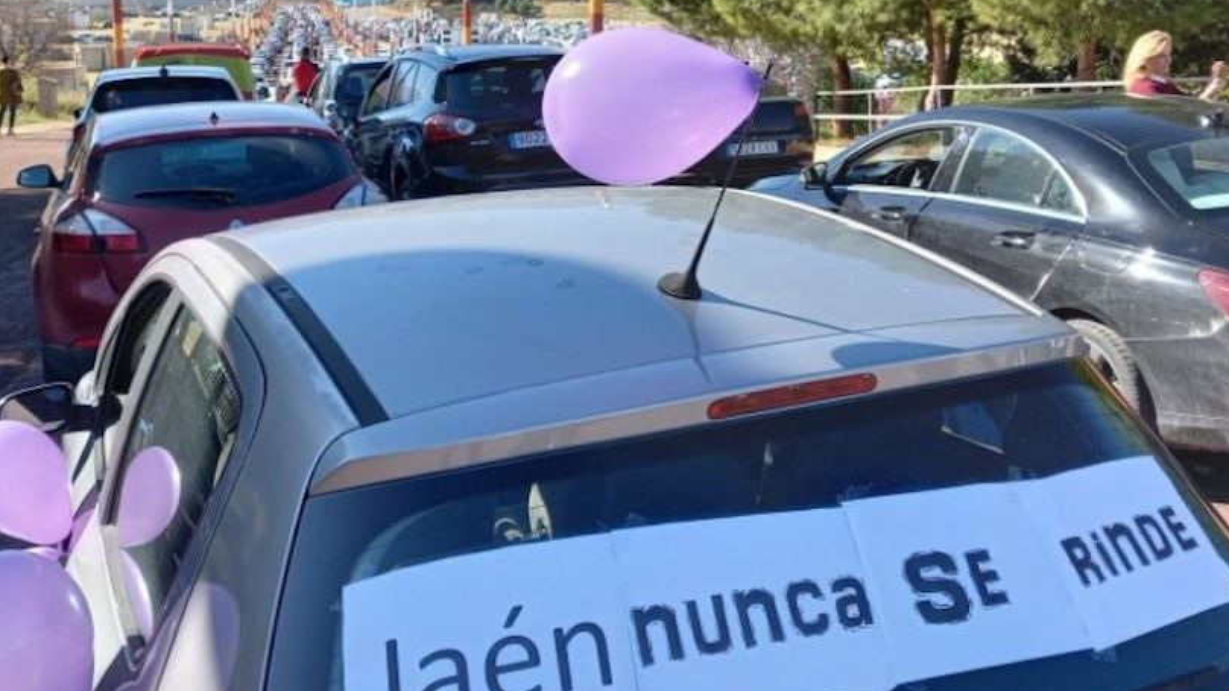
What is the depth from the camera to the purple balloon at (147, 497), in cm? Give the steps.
Edges: (157, 446), (140, 546)
Actual size across the line of sight ≈ 17.6 cm
Size in the image = √((157 - 140)² + (546 - 446)²) = 101 px
Focal length ≈ 1530 px
Distance = focal length · actual size / size in the image = 1530 · 17.6 / 101 = 266.6 cm
